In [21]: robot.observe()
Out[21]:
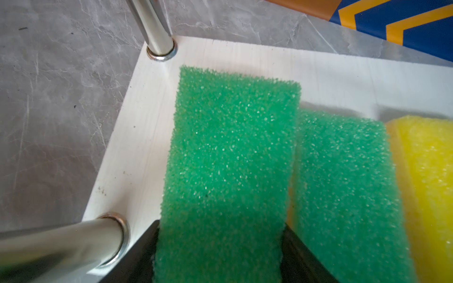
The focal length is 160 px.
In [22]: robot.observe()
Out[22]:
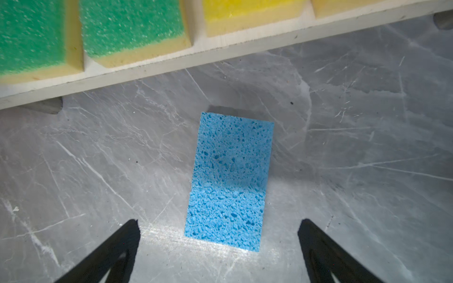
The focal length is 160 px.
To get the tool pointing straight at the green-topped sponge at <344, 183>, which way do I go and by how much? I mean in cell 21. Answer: 8.2 cm to the right / 1.5 cm up
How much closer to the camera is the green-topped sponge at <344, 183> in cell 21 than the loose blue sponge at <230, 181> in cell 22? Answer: 5.4 cm
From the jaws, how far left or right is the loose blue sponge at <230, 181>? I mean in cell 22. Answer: 1.1 cm to the right
